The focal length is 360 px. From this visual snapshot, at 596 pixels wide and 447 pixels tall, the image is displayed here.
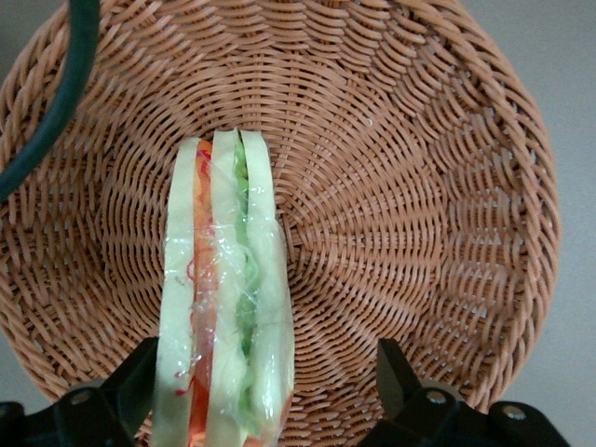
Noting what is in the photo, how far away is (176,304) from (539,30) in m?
0.243

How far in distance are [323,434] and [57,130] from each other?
21.4 centimetres

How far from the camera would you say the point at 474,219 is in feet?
0.652

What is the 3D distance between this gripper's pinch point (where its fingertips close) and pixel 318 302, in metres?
0.066

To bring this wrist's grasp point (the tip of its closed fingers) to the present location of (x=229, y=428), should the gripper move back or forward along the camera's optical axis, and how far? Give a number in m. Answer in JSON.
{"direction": "back", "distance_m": 0.040}

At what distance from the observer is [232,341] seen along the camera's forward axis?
0.133 metres

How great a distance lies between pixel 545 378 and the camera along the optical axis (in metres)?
0.247

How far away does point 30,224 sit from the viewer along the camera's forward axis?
7.73 inches

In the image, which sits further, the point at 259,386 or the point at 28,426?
the point at 259,386

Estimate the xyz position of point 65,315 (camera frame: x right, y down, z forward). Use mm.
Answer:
(-138, 51, 211)

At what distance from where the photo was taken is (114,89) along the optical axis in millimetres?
196

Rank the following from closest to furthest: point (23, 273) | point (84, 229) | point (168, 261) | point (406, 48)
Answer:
point (168, 261) → point (406, 48) → point (23, 273) → point (84, 229)

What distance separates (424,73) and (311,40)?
6.3 centimetres

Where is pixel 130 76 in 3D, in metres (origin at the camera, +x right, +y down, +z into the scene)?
(-0.092, -0.082, 0.195)

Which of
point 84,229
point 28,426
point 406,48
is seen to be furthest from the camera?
point 84,229

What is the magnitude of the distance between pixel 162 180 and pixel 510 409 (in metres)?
0.198

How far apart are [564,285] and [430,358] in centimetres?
10.5

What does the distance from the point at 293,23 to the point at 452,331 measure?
19.0 cm

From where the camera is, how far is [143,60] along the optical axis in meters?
0.191

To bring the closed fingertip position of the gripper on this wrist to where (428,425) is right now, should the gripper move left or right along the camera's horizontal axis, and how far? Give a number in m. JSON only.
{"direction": "right", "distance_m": 0.045}

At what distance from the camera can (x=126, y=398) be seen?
0.381 feet

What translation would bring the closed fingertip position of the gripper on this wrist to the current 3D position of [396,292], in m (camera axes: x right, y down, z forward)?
(0.071, -0.013, 0.057)

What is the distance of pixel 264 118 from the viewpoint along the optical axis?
0.677ft

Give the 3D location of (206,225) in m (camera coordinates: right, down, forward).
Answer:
(-0.040, -0.001, 0.154)

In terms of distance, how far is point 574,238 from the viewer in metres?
0.228

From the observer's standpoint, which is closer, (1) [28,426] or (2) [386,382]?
(1) [28,426]

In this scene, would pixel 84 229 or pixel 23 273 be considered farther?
pixel 84 229
